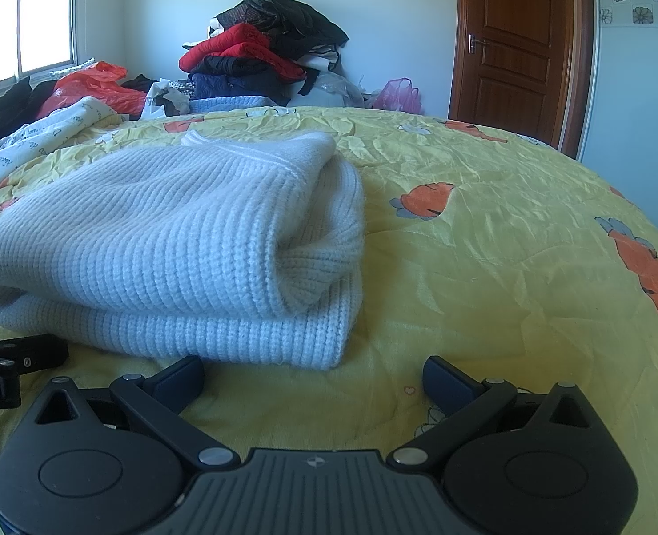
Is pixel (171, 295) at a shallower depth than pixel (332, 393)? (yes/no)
Yes.
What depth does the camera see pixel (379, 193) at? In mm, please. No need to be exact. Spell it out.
Two hundred ninety-seven millimetres.
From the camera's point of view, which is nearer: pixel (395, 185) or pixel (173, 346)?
Pixel (173, 346).
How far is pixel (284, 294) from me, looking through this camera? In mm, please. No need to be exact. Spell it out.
One hundred eighteen millimetres.
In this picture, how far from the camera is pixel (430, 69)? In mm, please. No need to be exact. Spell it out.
One thousand nine hundred seventeen millimetres.
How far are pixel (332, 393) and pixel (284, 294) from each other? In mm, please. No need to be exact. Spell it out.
Fifty millimetres.
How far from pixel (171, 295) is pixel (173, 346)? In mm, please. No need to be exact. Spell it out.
Twenty-eight millimetres.
